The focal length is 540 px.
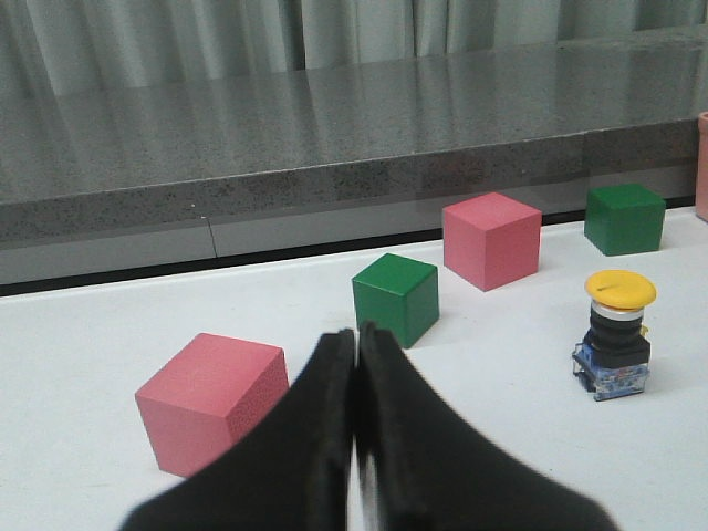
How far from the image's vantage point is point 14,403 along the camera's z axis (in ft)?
1.305

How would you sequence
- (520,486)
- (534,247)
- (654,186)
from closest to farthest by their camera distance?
(520,486), (534,247), (654,186)

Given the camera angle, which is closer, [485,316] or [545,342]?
[545,342]

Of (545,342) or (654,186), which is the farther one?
(654,186)

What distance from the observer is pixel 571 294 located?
1.478 feet

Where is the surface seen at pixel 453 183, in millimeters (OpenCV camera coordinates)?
(96, -57, 533)

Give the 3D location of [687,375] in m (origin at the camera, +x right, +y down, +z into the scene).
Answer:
(0.215, 0.087, 0.354)

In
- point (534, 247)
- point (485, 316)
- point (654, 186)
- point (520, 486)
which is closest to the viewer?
point (520, 486)

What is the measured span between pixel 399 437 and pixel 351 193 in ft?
1.509

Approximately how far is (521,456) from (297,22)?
98.9 cm

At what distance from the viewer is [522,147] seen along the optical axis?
522 mm

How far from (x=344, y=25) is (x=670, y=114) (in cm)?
72.4

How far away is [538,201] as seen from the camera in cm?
55.6

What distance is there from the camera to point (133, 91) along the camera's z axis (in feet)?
3.416

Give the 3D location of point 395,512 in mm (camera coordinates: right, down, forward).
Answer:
(5, 30, 61)

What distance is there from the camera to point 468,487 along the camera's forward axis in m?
0.063

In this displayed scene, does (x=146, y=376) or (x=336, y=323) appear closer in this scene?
(x=146, y=376)

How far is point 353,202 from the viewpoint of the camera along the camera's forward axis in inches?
21.14

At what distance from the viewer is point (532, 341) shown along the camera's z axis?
1.319 feet

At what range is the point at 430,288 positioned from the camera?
41.3cm

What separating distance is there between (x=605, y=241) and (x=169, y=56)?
3.076ft

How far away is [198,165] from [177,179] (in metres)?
0.044

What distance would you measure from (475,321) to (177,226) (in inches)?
11.77
